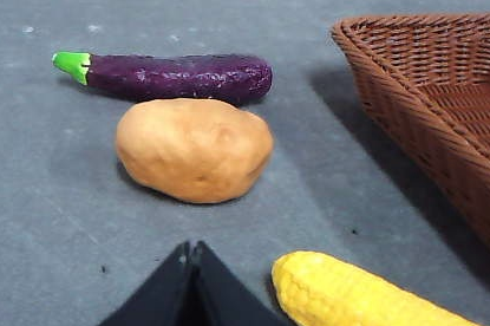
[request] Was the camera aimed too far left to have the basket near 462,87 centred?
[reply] yes
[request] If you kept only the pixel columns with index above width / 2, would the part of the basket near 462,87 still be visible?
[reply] yes
